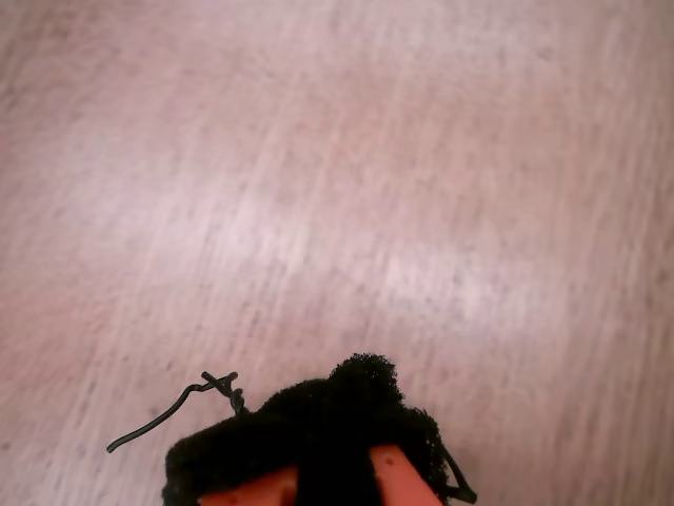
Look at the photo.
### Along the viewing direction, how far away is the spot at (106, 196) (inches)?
It's roughly 5.2 inches from the lens.

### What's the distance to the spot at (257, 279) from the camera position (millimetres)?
122 millimetres or so.

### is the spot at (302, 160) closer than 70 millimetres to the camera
no

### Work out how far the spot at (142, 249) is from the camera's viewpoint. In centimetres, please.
It's roughly 12.8 centimetres from the lens.

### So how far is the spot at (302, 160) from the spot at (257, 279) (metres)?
0.045 metres or so.

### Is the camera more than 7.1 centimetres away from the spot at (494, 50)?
yes

